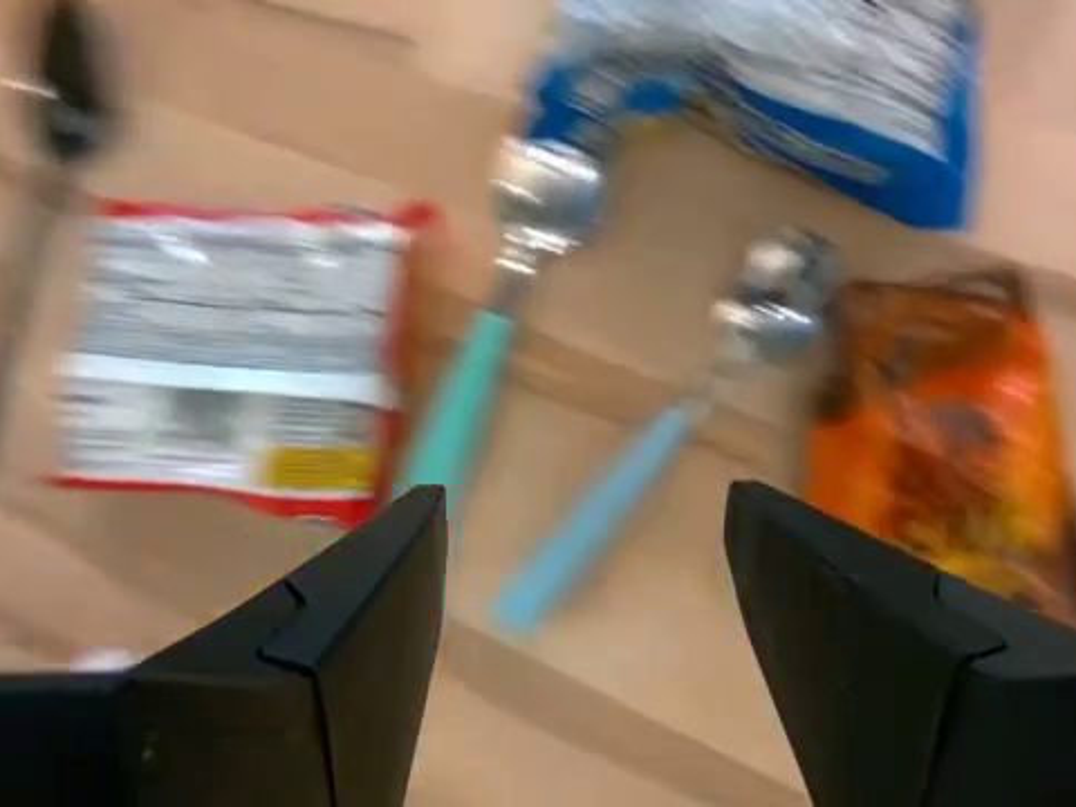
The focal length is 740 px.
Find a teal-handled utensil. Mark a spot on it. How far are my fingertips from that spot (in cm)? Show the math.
Where the fingertips would meet: at (602, 525), depth ≈ 10.9 cm
Teal-handled utensil: at (767, 314), depth ≈ 23.2 cm
Forward = object depth - fingertip depth = 23.2 - 10.9 = 12.3 cm
Right of the fingertips ≈ 6.5 cm
Down from the fingertips ≈ -4.6 cm
Total distance = √(forward² + right² + down²) = √(12.3² + 6.5² + (-4.6)²) = 14.7 cm
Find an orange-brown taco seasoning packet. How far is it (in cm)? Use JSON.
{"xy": [935, 447], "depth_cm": 20.4}
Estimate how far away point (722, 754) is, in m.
0.223
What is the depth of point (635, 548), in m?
0.236
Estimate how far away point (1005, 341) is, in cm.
20.3
